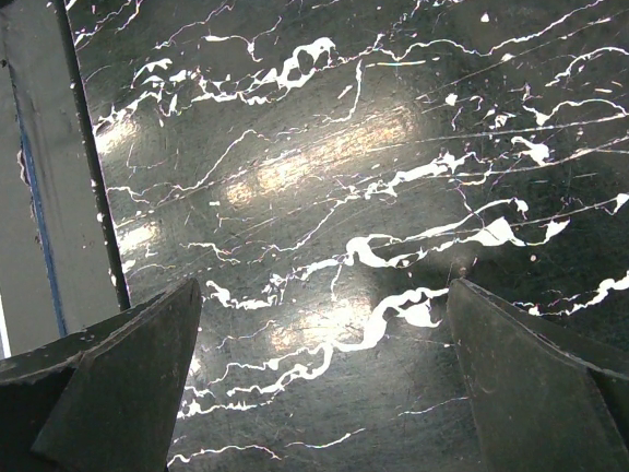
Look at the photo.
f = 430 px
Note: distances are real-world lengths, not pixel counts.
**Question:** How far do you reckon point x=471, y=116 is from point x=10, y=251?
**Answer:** 37.4 centimeters.

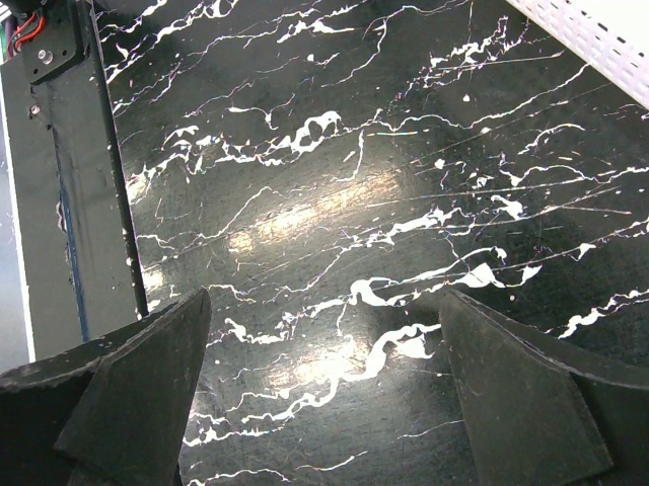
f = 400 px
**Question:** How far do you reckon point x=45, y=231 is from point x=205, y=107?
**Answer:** 19.8 centimeters.

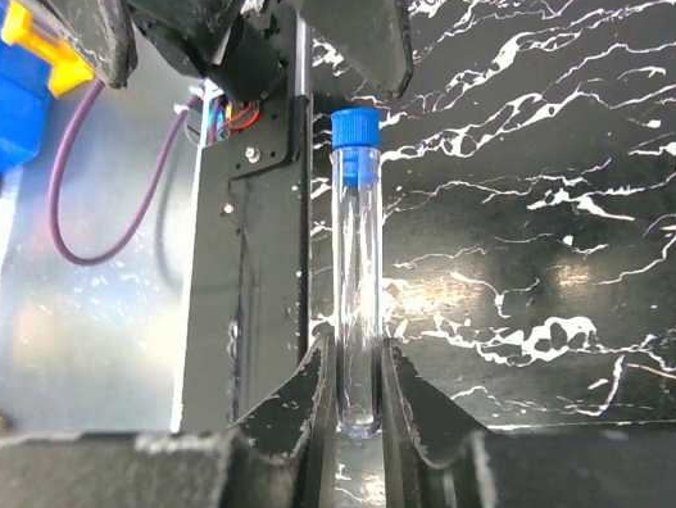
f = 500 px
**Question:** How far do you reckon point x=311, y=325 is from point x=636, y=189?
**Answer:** 24.5 centimeters.

